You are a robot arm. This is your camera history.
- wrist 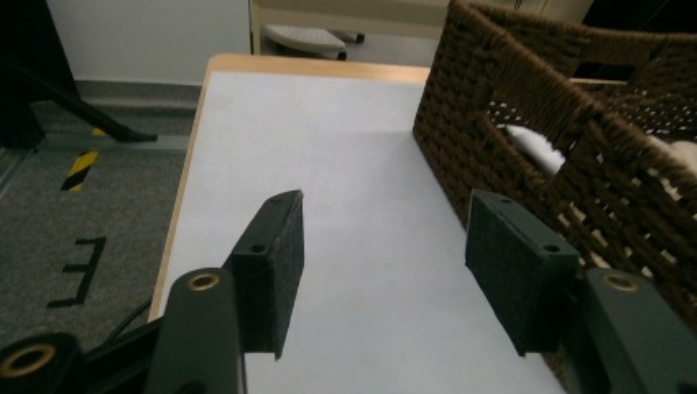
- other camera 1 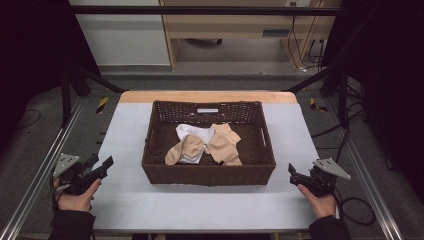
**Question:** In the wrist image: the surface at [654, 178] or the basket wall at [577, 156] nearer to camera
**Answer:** The surface at [654, 178].

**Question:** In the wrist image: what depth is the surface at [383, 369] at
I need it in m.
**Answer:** Approximately 0.19 m.

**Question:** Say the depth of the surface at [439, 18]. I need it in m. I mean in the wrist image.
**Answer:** Approximately 1.43 m.

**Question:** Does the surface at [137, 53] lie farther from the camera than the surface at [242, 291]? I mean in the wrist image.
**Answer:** Yes.

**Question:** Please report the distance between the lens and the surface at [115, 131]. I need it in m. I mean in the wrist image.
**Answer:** Approximately 1.15 m.

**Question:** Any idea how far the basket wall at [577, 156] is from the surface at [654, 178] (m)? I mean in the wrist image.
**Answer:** Approximately 0.04 m.

